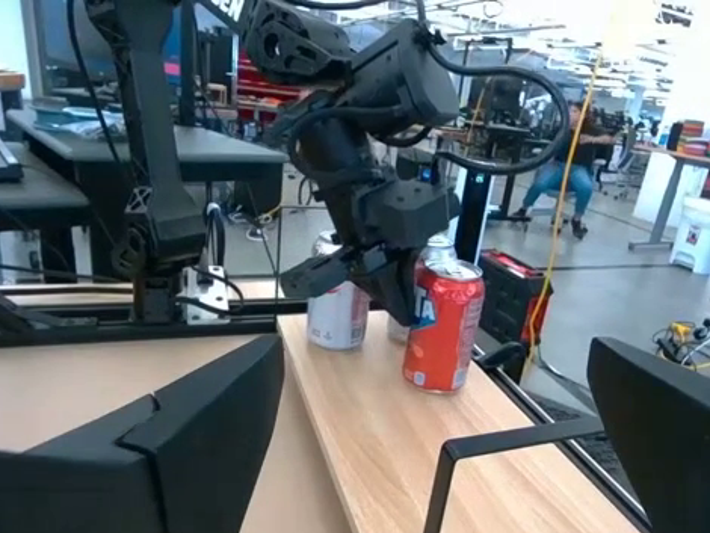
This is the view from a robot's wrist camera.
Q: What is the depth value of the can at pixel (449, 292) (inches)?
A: 17.9 inches or so.
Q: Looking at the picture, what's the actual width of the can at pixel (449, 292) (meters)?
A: It's about 0.059 meters across.
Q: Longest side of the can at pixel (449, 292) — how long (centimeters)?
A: Around 13.0 centimeters long.
